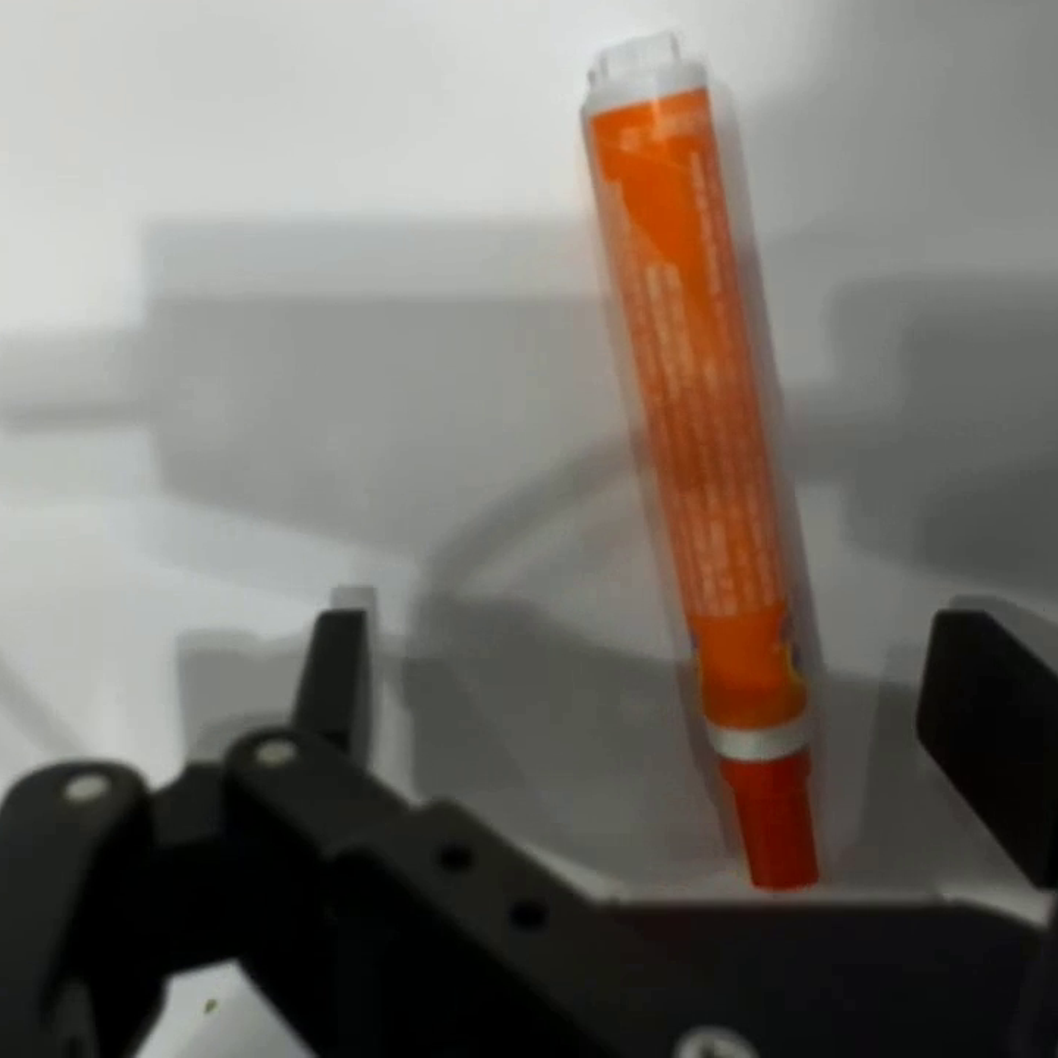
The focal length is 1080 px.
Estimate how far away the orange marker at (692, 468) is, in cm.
15.8
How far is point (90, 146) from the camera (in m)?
0.158
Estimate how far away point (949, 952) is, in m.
0.089
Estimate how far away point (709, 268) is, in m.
0.149
